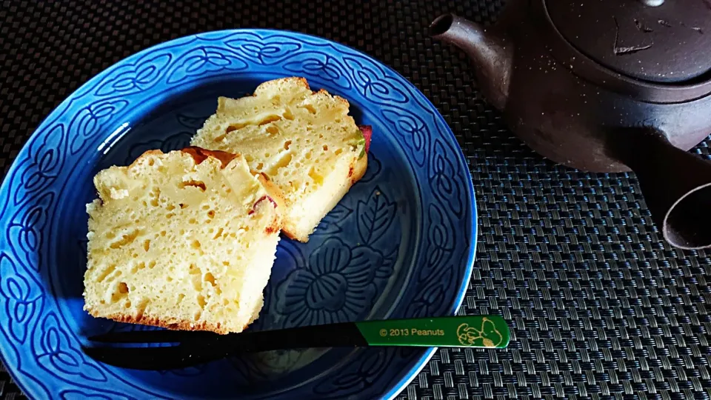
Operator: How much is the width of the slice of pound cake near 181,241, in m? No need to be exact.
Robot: 0.06 m
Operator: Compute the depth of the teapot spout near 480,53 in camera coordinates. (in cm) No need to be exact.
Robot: 23 cm
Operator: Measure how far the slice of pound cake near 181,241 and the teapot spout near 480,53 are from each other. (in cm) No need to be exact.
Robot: 12 cm
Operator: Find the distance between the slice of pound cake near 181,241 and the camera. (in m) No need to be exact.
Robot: 0.22 m
